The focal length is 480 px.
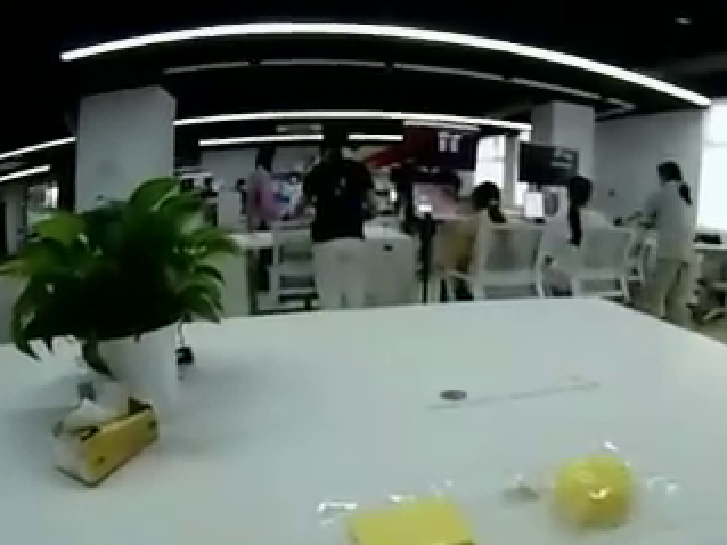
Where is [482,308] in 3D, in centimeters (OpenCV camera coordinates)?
(30.5, 9.3, 122.1)

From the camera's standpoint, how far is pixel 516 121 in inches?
277.13

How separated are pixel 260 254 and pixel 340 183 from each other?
31.53 inches

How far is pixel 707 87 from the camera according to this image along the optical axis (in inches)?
175.61

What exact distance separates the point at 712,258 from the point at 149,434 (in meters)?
5.142

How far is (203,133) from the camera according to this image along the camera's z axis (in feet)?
20.472

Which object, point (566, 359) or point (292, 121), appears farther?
point (292, 121)

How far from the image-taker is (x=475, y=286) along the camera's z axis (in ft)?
9.346

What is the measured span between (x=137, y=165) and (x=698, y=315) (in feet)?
21.062

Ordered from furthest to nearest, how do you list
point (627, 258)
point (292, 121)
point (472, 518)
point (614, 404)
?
point (292, 121), point (627, 258), point (614, 404), point (472, 518)

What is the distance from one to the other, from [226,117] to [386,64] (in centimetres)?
225.0

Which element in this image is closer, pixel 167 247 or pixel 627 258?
pixel 167 247

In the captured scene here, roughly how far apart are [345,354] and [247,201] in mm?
4646

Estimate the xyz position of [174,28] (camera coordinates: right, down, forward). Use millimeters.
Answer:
(-1750, -2133, 3607)

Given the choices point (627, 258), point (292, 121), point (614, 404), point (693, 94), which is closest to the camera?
point (614, 404)

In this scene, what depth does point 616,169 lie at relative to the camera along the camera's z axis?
6.361 m

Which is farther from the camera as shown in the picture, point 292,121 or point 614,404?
point 292,121

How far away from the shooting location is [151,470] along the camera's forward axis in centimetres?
50.0

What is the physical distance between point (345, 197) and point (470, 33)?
7.348ft

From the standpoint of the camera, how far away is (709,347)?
0.840 m

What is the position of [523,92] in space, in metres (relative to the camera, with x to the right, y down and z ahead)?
(2.134, -2.669, 6.386)

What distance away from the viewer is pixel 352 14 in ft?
12.795

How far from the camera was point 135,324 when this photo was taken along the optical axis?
594 mm
